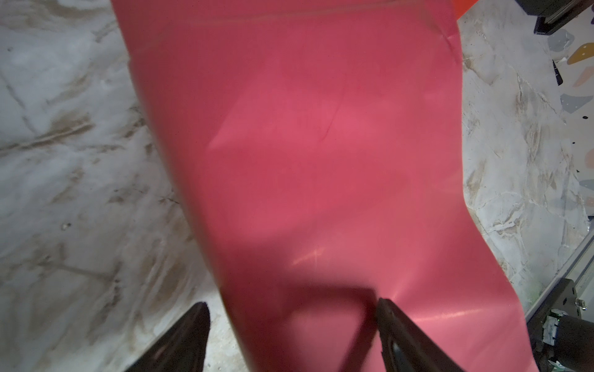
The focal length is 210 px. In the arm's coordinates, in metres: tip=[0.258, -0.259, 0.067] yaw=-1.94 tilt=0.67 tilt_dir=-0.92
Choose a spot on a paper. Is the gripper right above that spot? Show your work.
Paper: pixel (320, 161)
Where the gripper would land: (291, 317)
Offset right in the image ≈ 0.007 m
Offset up in the image ≈ 0.064 m
Image right, in the arm's axes = (cos(yaw), sin(yaw)) = (cos(-1.94), sin(-1.94)) = (-0.361, -0.933)
Image up, in the arm's axes = (-sin(yaw), cos(yaw)) = (0.933, -0.361)
Move = offset right * image right + offset up * image up = 0.007 * (-0.361, -0.933) + 0.064 * (0.933, -0.361) = (0.057, -0.030) m
Target = tip + move = (0.258, -0.259) + (0.057, -0.030) = (0.315, -0.289) m
Distance to move = sqrt(0.057^2 + (-0.030)^2) = 0.064 m
Lined up (within 0.02 m)? 0.064 >= 0.02, so no
